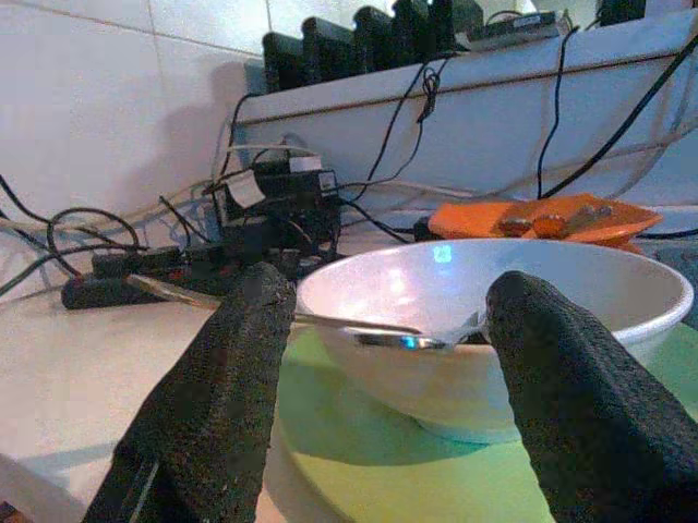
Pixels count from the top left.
farther from camera (point 321,80 vs point 425,296):
Point 321,80
estimated depth of point 313,262:
53.5cm
point 313,262–point 425,296 distance:
28.6cm
